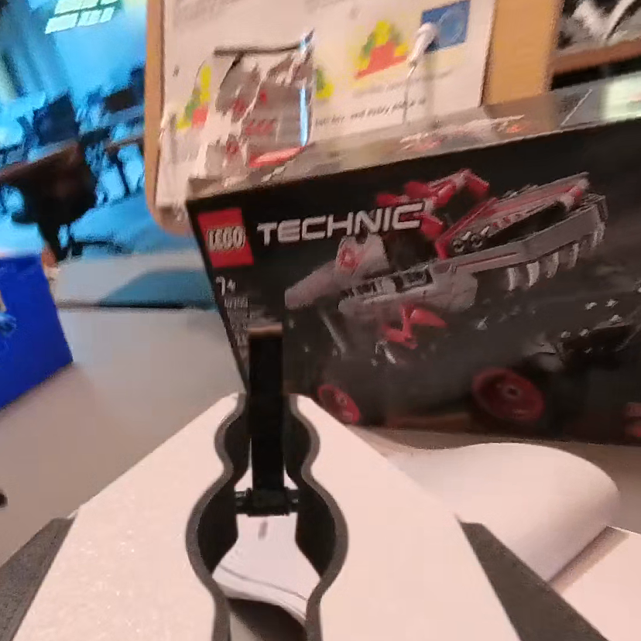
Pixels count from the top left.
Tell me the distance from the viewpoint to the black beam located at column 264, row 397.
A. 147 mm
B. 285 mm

A.

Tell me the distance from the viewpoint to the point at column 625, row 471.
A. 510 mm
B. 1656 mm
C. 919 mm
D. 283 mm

D.

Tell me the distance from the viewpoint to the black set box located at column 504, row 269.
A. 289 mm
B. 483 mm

A.

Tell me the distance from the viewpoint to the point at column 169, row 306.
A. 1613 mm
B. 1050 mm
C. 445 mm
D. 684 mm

D.

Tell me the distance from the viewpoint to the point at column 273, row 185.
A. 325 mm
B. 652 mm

A.

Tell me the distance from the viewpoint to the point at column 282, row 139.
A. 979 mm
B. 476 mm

B.

